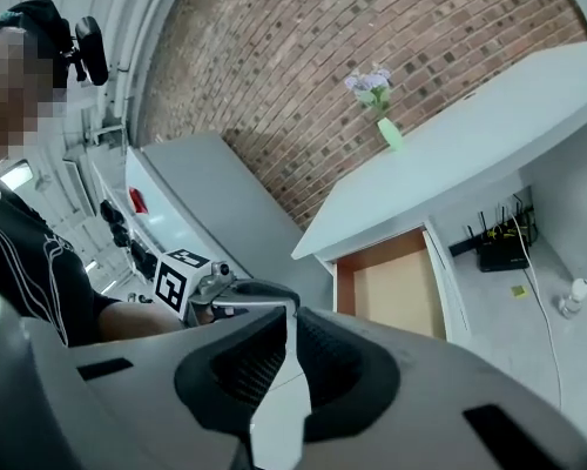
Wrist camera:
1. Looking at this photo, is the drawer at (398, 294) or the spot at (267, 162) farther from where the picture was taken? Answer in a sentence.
The spot at (267, 162) is the farther one.
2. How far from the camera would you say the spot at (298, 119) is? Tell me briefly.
Maybe 82.5 cm.
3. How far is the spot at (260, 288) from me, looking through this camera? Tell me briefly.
Roughly 26.4 cm.
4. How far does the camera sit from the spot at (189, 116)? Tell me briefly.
Roughly 104.2 cm.
